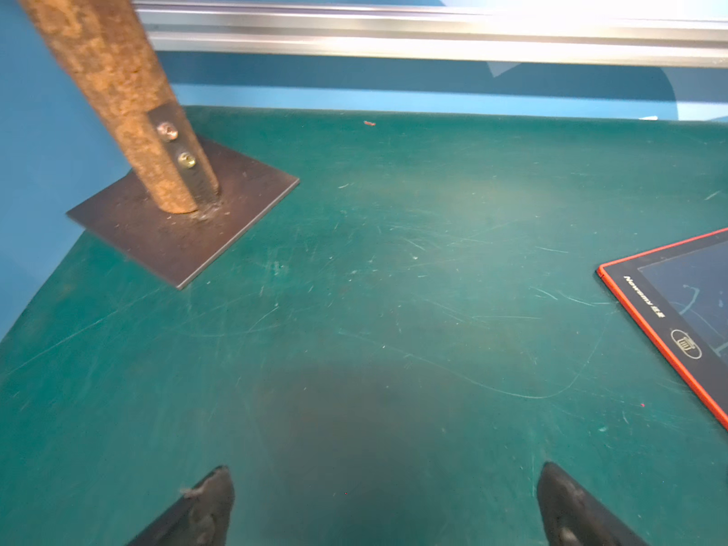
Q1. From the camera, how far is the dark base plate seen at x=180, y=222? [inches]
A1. 10.6 inches

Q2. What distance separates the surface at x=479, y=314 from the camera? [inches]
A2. 8.0 inches

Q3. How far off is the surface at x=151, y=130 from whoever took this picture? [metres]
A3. 0.227 metres

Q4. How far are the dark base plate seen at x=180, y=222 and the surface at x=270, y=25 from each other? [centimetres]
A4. 20.5 centimetres

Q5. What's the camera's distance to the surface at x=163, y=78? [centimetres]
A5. 22.7 centimetres

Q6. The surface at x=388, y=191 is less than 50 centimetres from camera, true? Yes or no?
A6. yes

